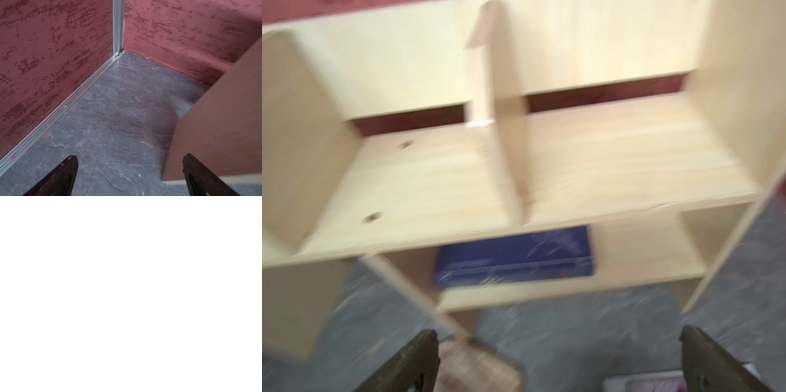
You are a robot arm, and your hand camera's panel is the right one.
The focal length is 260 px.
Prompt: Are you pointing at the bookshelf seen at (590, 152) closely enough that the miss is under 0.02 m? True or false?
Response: False.

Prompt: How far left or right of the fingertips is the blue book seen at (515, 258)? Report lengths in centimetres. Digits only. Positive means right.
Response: -5

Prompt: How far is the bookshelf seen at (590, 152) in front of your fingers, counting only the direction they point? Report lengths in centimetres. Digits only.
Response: 18

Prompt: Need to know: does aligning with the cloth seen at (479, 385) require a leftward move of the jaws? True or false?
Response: True.

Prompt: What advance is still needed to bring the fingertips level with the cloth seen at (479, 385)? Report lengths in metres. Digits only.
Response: 0.14

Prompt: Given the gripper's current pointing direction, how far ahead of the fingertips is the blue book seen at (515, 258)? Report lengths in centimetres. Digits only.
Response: 17

